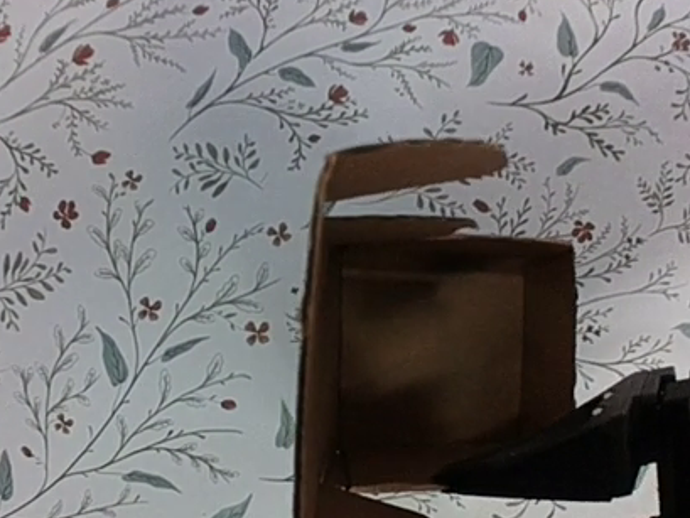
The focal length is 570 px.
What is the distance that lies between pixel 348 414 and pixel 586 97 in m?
0.23

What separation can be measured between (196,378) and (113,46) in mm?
212

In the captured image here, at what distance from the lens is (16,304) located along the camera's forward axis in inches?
12.07

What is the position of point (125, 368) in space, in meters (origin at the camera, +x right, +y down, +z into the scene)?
(-0.123, 0.061, 0.302)

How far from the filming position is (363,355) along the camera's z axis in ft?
0.95

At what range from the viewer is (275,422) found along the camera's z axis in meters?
0.30

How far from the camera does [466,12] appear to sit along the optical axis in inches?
13.03

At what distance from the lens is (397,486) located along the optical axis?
235 millimetres

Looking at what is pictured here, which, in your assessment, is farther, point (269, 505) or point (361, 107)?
point (361, 107)

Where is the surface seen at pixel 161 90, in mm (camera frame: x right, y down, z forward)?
(-108, -102, 323)

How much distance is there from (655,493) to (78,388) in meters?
0.35

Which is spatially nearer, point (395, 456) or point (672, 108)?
point (395, 456)

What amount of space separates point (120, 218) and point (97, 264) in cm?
3.0

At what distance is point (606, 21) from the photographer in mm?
332

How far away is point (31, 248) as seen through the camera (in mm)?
311

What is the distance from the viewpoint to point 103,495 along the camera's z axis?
11.52 inches

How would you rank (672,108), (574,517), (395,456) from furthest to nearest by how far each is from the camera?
1. (672,108)
2. (574,517)
3. (395,456)

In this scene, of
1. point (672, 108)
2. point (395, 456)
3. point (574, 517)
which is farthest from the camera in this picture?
point (672, 108)

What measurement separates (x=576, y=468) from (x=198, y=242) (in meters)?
0.23

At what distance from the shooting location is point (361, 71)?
0.33m

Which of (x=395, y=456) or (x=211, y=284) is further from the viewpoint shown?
(x=211, y=284)

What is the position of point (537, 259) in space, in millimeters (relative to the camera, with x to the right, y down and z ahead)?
(93, -1, 269)
